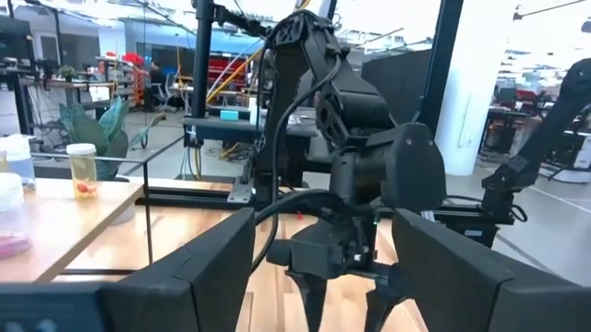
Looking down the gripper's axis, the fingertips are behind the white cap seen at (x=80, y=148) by 8.8 in.
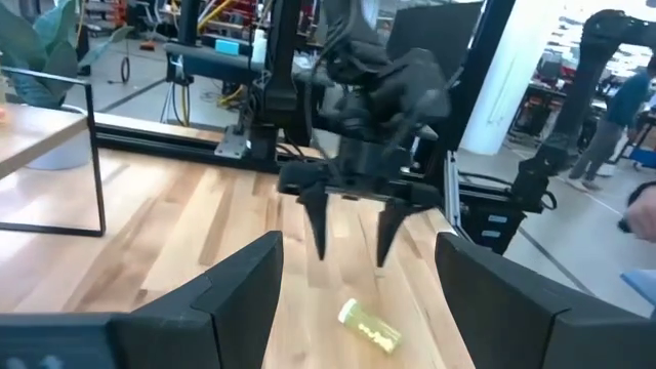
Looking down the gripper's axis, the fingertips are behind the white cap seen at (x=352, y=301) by 8.4 in.
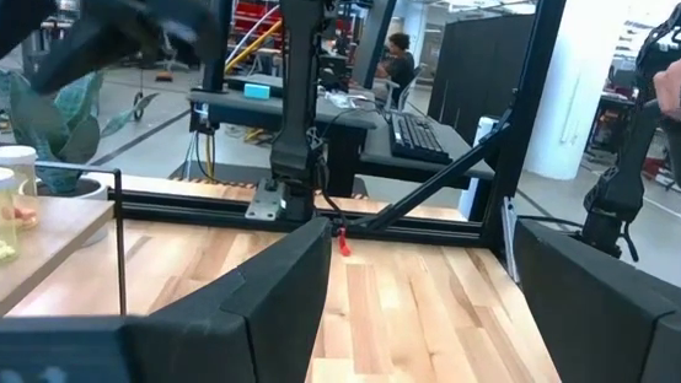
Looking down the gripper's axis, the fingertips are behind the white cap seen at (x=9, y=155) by 7.3 in.
